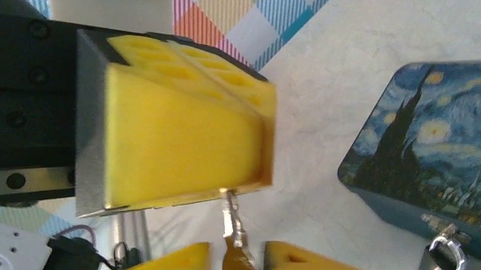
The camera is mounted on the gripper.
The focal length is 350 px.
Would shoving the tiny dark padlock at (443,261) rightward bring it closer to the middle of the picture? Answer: no
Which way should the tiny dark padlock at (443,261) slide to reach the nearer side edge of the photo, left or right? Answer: right
